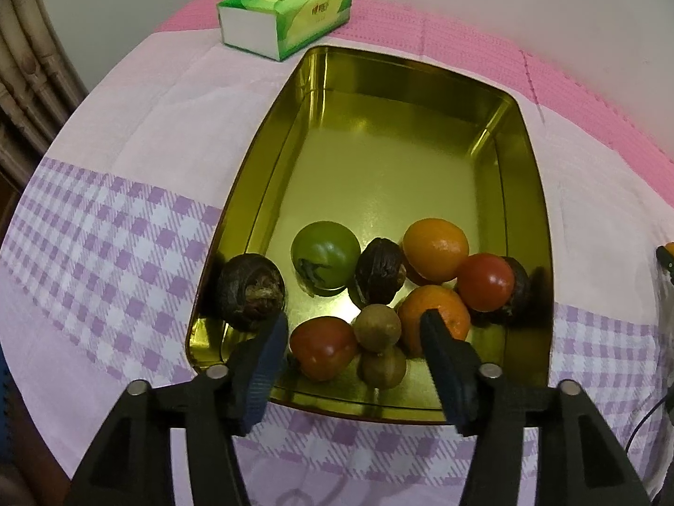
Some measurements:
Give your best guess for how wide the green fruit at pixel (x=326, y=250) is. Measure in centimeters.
Approx. 3cm.

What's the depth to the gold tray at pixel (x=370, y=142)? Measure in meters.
Approx. 0.21m.

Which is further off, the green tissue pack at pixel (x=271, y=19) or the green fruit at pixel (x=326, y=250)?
The green tissue pack.

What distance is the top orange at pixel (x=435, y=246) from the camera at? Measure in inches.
Approx. 6in.

